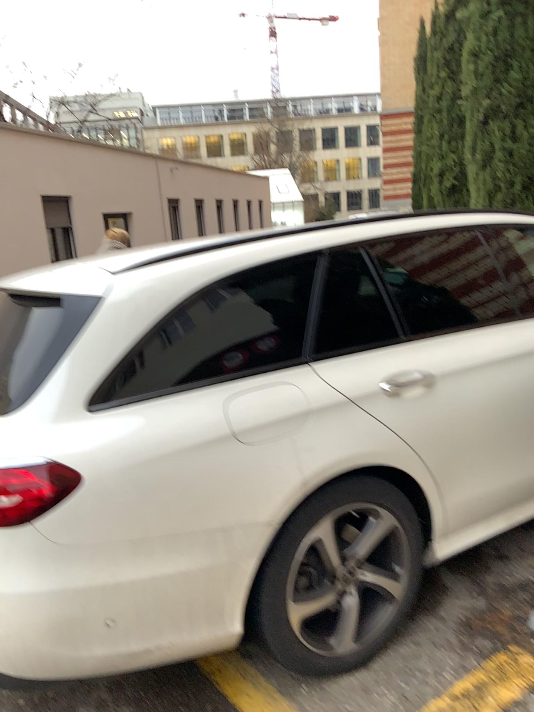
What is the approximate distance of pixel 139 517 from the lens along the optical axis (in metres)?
1.55

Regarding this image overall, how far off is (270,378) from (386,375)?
415 mm

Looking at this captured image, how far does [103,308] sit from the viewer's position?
5.59 ft

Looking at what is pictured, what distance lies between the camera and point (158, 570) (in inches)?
61.7

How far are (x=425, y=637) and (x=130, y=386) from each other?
53.2 inches

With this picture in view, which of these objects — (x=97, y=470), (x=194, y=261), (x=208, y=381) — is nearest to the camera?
(x=97, y=470)

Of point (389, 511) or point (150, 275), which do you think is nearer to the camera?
point (150, 275)

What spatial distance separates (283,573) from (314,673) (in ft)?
1.32

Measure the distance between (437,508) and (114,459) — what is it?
116cm

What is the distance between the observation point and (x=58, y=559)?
4.86 ft

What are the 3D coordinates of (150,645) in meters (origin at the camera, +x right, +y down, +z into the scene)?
(-0.32, 0.81, 1.61)

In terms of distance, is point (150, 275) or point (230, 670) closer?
point (150, 275)

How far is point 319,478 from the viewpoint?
1.77 metres

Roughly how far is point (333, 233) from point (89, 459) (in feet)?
3.81

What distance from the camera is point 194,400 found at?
66.6 inches

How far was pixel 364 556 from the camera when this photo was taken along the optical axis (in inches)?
77.0

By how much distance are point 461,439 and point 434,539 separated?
1.23 ft

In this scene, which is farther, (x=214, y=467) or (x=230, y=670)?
(x=230, y=670)

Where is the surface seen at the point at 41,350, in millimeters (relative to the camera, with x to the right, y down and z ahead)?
(-631, 6, 1663)

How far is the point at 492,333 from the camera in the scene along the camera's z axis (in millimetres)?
2232

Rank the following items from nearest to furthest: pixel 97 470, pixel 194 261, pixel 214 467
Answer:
pixel 97 470 < pixel 214 467 < pixel 194 261

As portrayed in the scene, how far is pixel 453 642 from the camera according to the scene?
6.62ft

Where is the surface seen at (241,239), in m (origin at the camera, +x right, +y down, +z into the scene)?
(-0.08, -0.36, 1.95)
